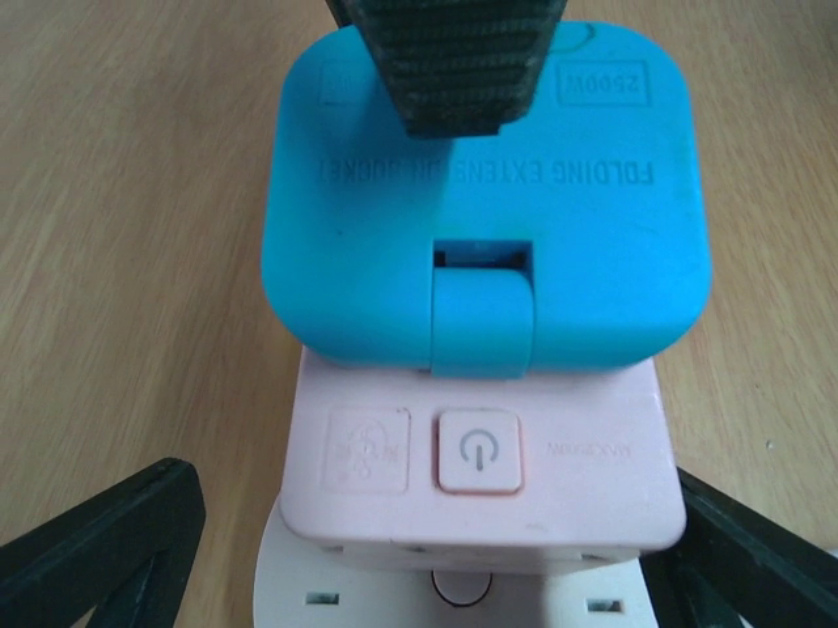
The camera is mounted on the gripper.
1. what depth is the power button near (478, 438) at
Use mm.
76 millimetres
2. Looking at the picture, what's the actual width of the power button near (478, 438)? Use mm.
12 millimetres
